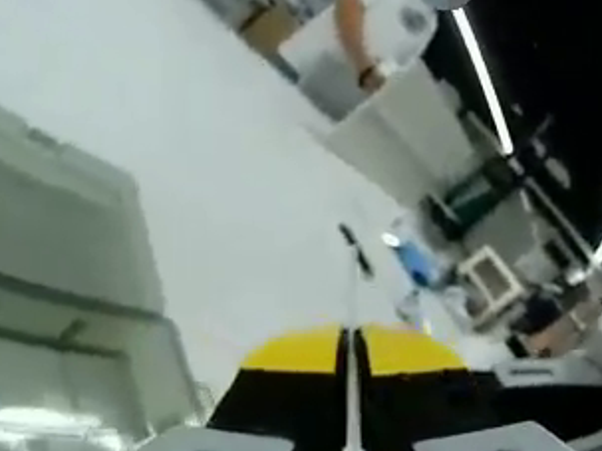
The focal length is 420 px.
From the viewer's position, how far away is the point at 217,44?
910 mm

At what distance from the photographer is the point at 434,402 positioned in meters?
0.074

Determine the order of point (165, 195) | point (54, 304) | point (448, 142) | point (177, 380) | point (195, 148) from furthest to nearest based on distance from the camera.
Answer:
point (448, 142) > point (195, 148) > point (165, 195) > point (177, 380) > point (54, 304)

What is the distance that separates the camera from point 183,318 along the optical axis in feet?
1.041

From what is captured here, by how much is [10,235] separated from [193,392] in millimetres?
131

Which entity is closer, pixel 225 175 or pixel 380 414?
pixel 380 414

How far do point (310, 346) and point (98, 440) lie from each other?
0.567ft

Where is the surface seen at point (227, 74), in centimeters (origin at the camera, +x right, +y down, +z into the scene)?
(-15.8, -30.7, 82.9)

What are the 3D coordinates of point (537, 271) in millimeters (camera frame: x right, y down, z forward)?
(3007, 708, 4850)

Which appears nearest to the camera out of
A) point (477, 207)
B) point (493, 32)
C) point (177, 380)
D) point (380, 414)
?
point (380, 414)

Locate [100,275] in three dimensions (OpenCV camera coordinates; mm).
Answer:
(-124, 35, 241)

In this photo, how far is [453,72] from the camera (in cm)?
476.2

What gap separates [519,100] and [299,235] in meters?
5.211

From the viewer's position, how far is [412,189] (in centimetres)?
157.1

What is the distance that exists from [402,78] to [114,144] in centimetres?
91.4

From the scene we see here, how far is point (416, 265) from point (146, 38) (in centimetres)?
80.7

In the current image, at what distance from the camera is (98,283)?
0.769 feet

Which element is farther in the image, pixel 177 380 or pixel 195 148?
pixel 195 148

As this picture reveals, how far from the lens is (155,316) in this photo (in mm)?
237

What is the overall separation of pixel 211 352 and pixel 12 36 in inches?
13.15

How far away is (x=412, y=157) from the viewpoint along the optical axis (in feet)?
4.613

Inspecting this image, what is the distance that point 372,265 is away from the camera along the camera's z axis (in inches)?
32.00

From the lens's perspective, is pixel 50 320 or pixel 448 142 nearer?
pixel 50 320
